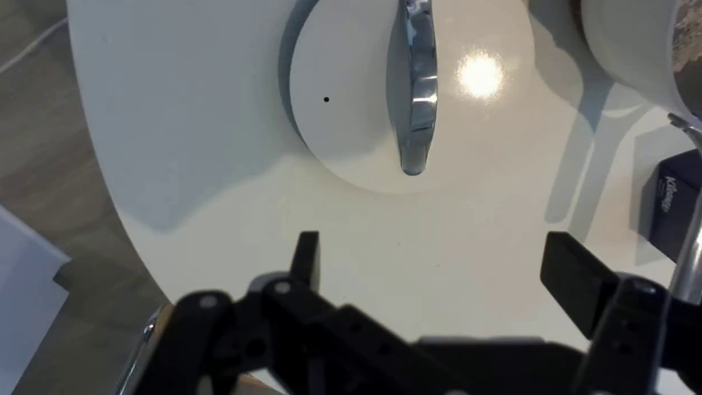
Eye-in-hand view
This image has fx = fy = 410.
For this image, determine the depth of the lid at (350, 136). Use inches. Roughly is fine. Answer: 14 in
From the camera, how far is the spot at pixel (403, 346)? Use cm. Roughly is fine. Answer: 9 cm
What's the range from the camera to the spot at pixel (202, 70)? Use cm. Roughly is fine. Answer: 33 cm
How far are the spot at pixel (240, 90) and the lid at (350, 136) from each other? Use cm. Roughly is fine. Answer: 10 cm
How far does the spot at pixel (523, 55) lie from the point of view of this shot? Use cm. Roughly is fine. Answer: 33 cm
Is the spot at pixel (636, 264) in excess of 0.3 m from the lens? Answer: yes
